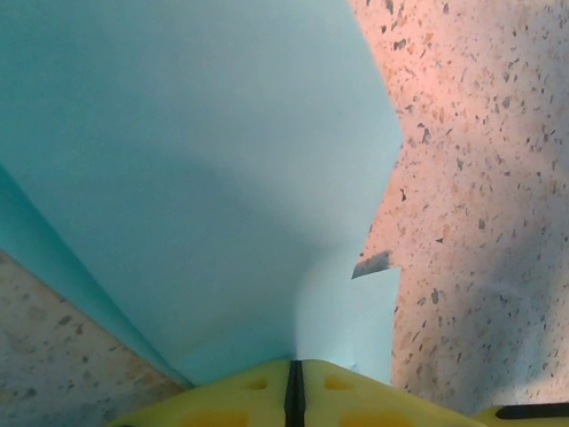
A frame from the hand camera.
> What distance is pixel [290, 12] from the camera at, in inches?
3.1 inches
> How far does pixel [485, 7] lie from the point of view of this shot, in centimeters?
11.0 centimeters
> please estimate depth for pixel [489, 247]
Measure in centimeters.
13.5 centimeters
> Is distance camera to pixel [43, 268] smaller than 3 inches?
Yes
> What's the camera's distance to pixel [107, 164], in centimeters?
6.5 centimeters
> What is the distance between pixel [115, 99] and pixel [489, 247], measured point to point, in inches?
4.5 inches
